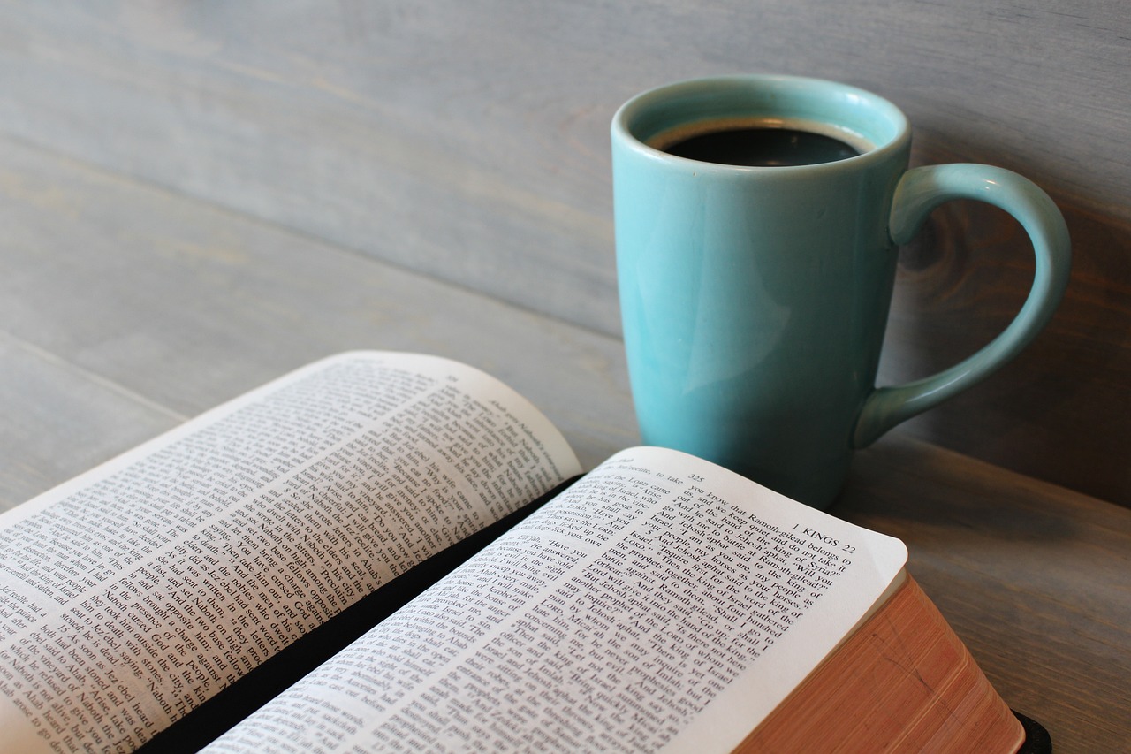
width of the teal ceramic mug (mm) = 124
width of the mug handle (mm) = 48
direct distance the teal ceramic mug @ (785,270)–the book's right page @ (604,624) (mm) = 112
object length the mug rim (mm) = 86
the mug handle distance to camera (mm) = 426
